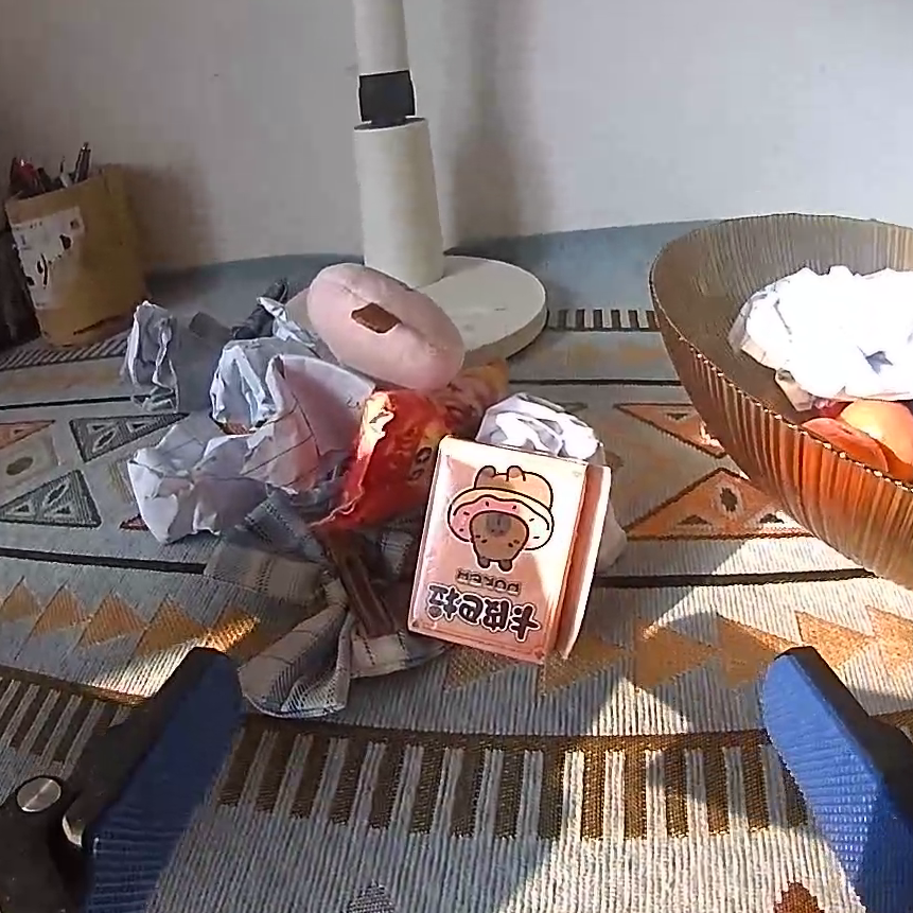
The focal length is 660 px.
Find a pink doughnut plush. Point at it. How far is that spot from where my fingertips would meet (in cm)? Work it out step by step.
Where the fingertips would meet: at (502, 649), depth ≈ 12.9 cm
Pink doughnut plush: at (381, 327), depth ≈ 18.2 cm
Forward = object depth - fingertip depth = 18.2 - 12.9 = 5.3 cm
Right of the fingertips ≈ -3.4 cm
Down from the fingertips ≈ -7.7 cm
Total distance = √(forward² + right² + down²) = √(5.3² + (-3.4)² + (-7.7)²) = 9.9 cm
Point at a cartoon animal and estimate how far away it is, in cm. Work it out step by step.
Pixel: (504, 513)
Edges: (467, 541), (545, 480)
Apparent size = √((545 - 467)² + (541 - 480)²) = 99 px
True size ≈ 2.6 cm
Depth = focal length · true size / apparent size = 660 · 2.6 / 99 = 17.3 cm
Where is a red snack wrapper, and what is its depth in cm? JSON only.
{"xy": [404, 427], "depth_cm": 18.5}
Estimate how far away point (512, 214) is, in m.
0.429
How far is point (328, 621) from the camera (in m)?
0.182
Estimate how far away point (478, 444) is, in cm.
17.3
